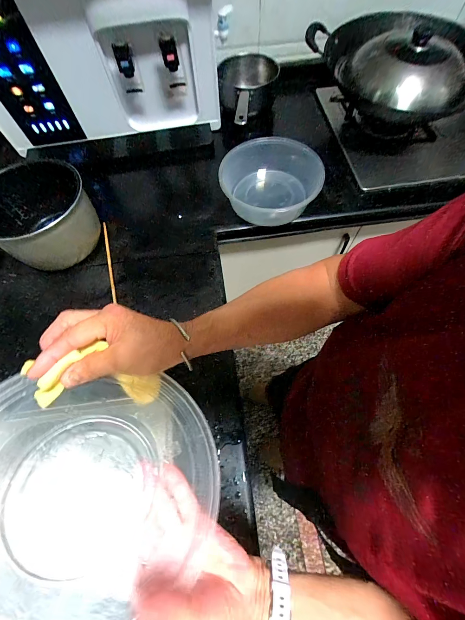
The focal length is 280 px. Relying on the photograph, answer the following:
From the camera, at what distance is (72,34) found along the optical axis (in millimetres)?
571

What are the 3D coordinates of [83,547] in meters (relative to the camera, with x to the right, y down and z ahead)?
(-0.128, 0.205, 0.239)

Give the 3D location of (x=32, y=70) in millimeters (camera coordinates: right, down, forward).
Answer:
(-445, -533, 620)

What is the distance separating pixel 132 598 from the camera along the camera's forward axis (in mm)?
228

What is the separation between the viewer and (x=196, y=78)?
68.0 centimetres

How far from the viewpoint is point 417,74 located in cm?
61.0

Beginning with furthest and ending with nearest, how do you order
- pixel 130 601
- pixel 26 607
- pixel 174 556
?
pixel 174 556, pixel 130 601, pixel 26 607

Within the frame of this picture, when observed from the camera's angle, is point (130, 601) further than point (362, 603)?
No

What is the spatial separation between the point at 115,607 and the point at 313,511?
0.822 ft

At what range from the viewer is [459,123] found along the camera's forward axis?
2.143 feet

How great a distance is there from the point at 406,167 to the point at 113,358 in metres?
0.88

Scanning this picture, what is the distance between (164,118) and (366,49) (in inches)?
20.45

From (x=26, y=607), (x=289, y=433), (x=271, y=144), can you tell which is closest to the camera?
(x=26, y=607)

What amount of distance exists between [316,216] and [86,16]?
607mm

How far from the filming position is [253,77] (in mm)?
921

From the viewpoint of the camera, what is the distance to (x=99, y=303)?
23.86 inches

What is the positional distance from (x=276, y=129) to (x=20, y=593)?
110.2 centimetres

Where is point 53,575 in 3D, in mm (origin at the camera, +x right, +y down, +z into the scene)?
(-142, 211, 221)

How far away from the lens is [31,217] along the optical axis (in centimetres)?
63.8

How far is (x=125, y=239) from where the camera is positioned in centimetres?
64.5

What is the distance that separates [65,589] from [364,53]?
1.04 meters

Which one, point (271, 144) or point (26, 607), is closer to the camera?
point (26, 607)

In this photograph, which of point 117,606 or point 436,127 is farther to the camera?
point 436,127
